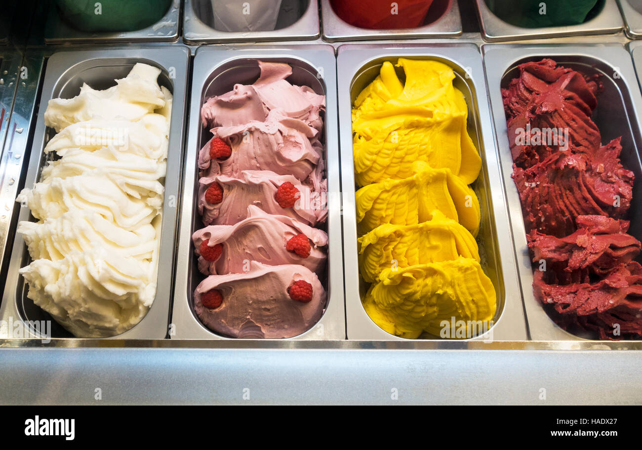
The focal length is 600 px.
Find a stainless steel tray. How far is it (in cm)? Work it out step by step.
Pixel: (486, 184)
Opposite edges: (398, 46), (481, 339)
Apparent size = sqrt((481 - 398)^2 + (339 - 46)^2) = 305 px
True size: about 31.9 cm
Depth = focal length * true size / apparent size = 600 * 31.9 / 305 = 62.8 cm
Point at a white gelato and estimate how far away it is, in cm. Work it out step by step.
Pixel: (100, 206)
Opposite edges: (78, 335), (138, 63)
Apparent size = sqrt((138 - 78)^2 + (335 - 63)^2) = 279 px
True size: about 26.4 cm
Depth = focal length * true size / apparent size = 600 * 26.4 / 279 = 56.8 cm
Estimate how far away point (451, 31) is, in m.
0.708
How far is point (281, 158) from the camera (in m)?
0.618
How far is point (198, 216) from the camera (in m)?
0.618
